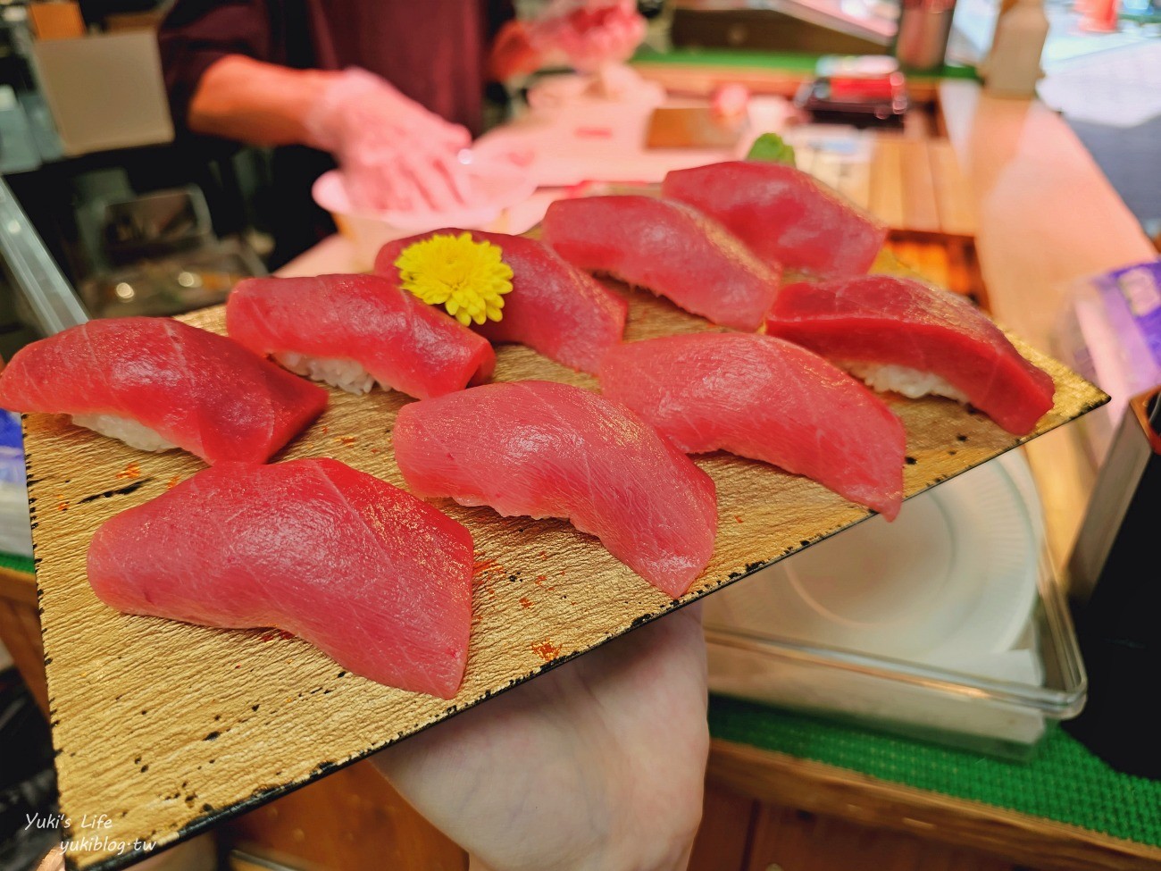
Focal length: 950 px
Prompt: Give the depth of the white ceramic bowl at 411,223 relative to the camera. Tell me briefly.
Response: Depth: 78.8cm.

